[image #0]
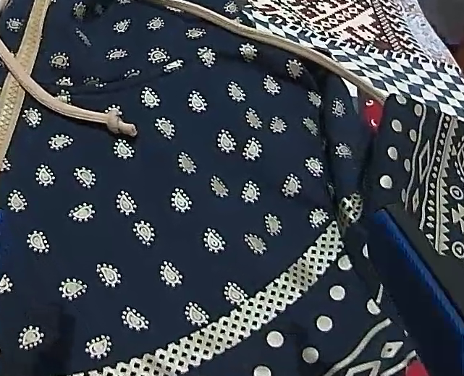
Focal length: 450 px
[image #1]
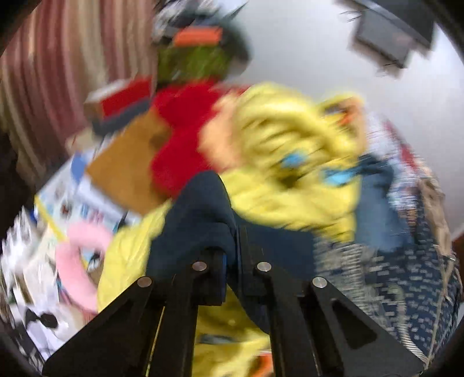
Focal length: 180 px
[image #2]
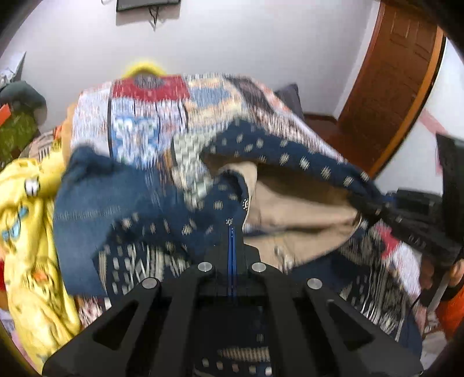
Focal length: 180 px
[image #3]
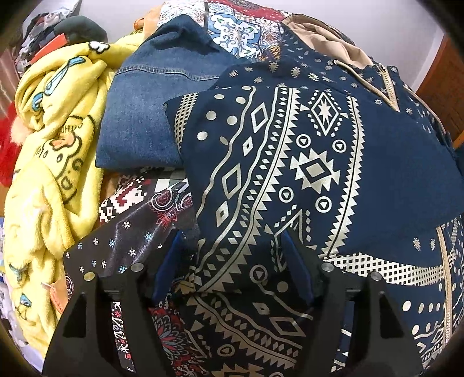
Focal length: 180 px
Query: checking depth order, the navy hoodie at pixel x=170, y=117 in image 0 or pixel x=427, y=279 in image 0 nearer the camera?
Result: Checking the navy hoodie at pixel x=170, y=117 in image 0 against pixel x=427, y=279 in image 0, the one with less depth is pixel x=427, y=279 in image 0.
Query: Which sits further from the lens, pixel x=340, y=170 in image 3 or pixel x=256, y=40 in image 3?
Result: Of the pair pixel x=256, y=40 in image 3 and pixel x=340, y=170 in image 3, the one farther out is pixel x=256, y=40 in image 3.
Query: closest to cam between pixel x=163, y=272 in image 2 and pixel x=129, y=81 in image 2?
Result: Of pixel x=163, y=272 in image 2 and pixel x=129, y=81 in image 2, nearest the camera position is pixel x=163, y=272 in image 2.
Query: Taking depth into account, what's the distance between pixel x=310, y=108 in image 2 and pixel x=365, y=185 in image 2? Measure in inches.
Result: distance from pixel x=310, y=108 in image 2 to pixel x=365, y=185 in image 2 is roughly 75 inches
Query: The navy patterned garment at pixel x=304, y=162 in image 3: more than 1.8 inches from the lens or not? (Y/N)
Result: Y
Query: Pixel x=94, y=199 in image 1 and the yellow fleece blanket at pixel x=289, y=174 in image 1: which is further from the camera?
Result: Of pixel x=94, y=199 in image 1 and the yellow fleece blanket at pixel x=289, y=174 in image 1, the one farther from the camera is pixel x=94, y=199 in image 1.
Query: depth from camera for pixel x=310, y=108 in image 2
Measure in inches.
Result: The distance between the lens and pixel x=310, y=108 in image 2 is 67 inches.
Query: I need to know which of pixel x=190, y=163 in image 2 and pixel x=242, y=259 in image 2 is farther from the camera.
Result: As for pixel x=190, y=163 in image 2 and pixel x=242, y=259 in image 2, the farther away is pixel x=190, y=163 in image 2.
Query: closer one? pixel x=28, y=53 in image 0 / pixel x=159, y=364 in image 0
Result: Between pixel x=28, y=53 in image 0 and pixel x=159, y=364 in image 0, the one more in the foreground is pixel x=159, y=364 in image 0.
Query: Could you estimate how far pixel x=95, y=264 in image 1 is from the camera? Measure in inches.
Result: The distance from the camera to pixel x=95, y=264 in image 1 is 10 inches.
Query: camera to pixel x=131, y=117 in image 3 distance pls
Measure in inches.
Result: The z-distance from the camera to pixel x=131, y=117 in image 3 is 6 inches.
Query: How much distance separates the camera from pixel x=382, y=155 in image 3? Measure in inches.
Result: Pixel x=382, y=155 in image 3 appears at a camera distance of 4 inches.
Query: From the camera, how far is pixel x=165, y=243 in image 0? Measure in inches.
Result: Looking through the camera, pixel x=165, y=243 in image 0 is about 8 inches away.
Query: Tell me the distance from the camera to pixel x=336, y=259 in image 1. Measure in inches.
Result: Pixel x=336, y=259 in image 1 appears at a camera distance of 7 inches.
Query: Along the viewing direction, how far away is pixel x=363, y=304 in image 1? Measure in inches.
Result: Along the camera's viewing axis, pixel x=363, y=304 in image 1 is 6 inches out.
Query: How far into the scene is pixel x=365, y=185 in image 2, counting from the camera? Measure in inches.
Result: The depth of pixel x=365, y=185 in image 2 is 6 inches.
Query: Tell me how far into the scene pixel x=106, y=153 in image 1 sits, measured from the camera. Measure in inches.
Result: By my estimate, pixel x=106, y=153 in image 1 is 12 inches from the camera.
